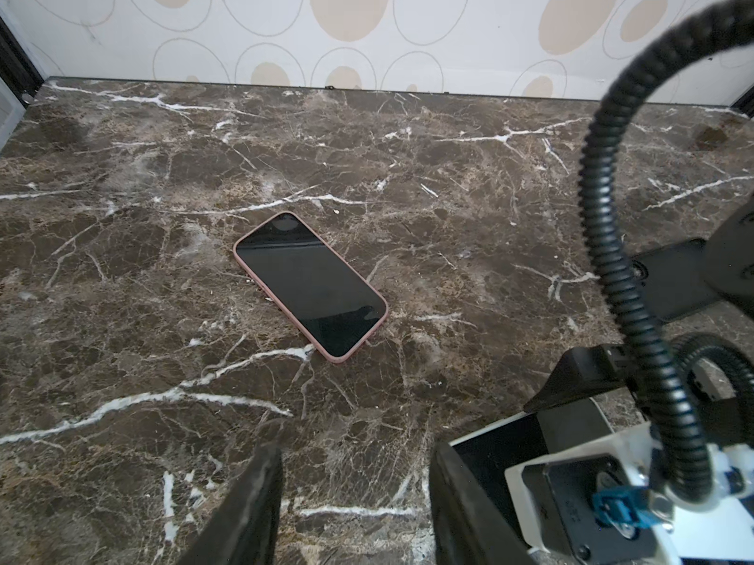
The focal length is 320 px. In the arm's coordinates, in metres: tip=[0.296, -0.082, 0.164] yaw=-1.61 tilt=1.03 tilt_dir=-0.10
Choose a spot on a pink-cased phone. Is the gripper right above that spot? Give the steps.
Pink-cased phone: pixel (335, 359)
Spot straight below the gripper: (330, 483)
Offset right in the image ≈ 0.001 m
Offset up in the image ≈ 0.083 m
Image right, in the arm's axes = (cos(yaw), sin(yaw)) = (cos(-1.61), sin(-1.61)) = (-0.039, -0.999)
Image up, in the arm's axes = (-sin(yaw), cos(yaw)) = (0.999, -0.039)
Move = offset right · image right + offset up · image up = 0.001 · (-0.039, -0.999) + 0.083 · (0.999, -0.039) = (0.083, -0.004) m
New position = tip + move = (0.296, -0.082) + (0.083, -0.004) = (0.379, -0.086) m
Length of the move = √(0.083² + (-0.004)²) = 0.083 m
Lined up (within 0.02 m)? 0.083 ≥ 0.02, so no
